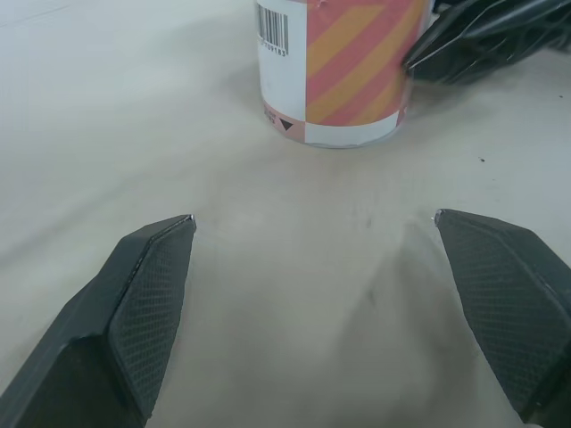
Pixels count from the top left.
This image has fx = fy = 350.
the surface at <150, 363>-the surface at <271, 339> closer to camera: the surface at <150, 363>
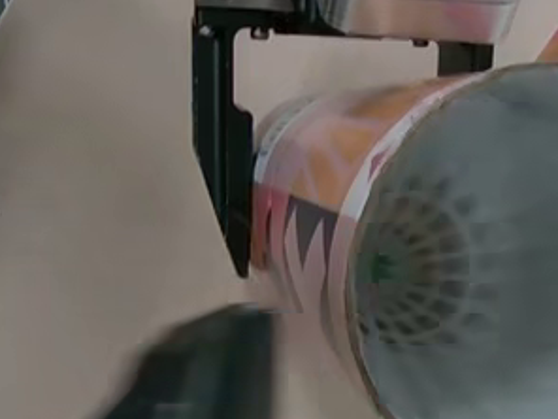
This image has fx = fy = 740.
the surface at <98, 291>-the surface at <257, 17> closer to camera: the surface at <257, 17>
